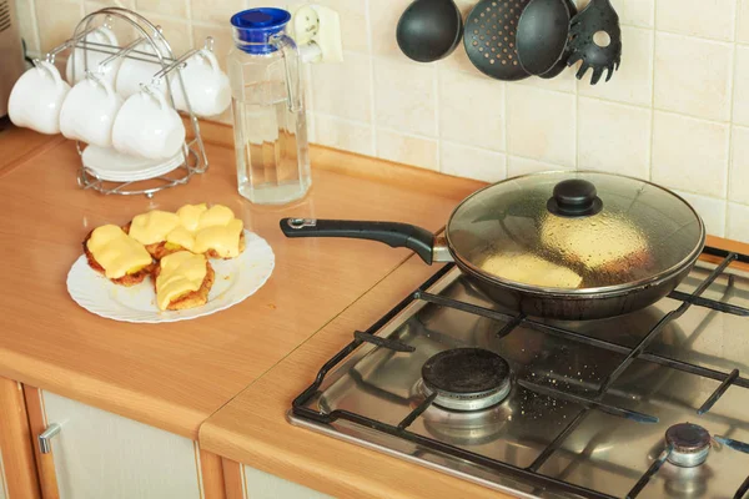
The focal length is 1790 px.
the black frying pan distance to camera (centimetres)	192
viewer distance to the glass pan lid near (574, 230) (centimetres)	197
sensor-to-glass pitcher distance (centimetres)	229
